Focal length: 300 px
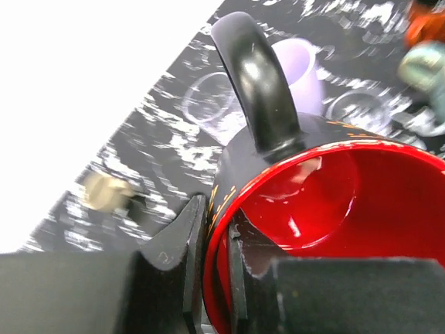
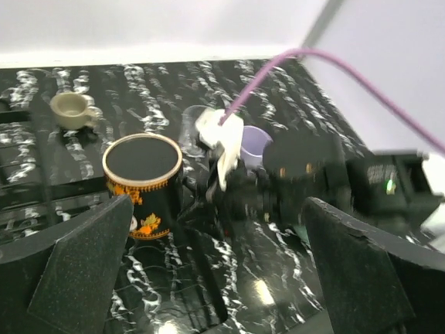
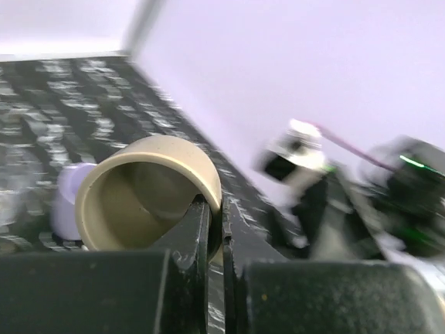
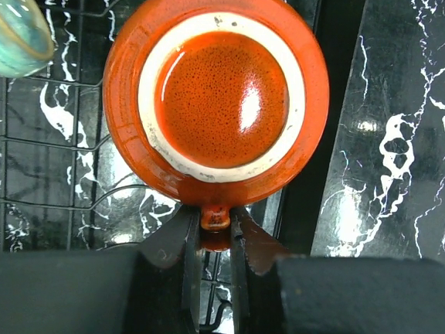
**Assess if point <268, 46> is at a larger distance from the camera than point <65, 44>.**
no

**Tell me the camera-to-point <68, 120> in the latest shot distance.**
0.185 m

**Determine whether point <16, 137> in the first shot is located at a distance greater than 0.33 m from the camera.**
yes

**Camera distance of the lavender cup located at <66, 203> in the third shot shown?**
0.377 m

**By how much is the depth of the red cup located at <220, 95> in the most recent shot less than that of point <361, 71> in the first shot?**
0.331 m

